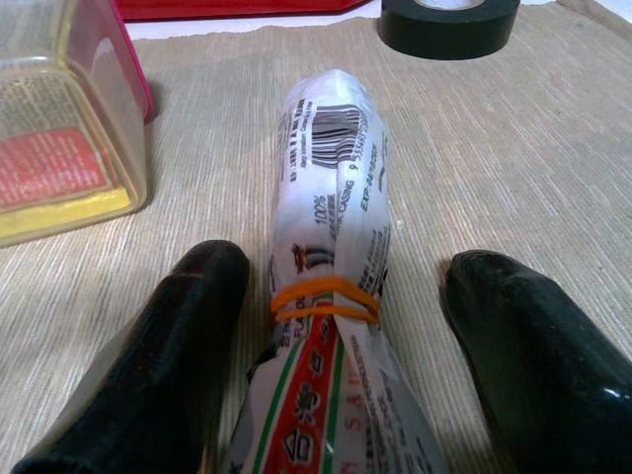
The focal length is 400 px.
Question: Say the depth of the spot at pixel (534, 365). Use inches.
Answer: 2.5 in.

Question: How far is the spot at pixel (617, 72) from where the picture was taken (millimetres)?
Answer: 171 mm.

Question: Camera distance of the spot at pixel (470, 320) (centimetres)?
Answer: 8.8 cm.

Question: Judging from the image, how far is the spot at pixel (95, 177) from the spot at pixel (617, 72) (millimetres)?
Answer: 211 mm.

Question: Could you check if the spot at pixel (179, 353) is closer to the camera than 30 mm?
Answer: No.

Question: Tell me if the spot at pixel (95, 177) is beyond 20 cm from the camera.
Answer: No.

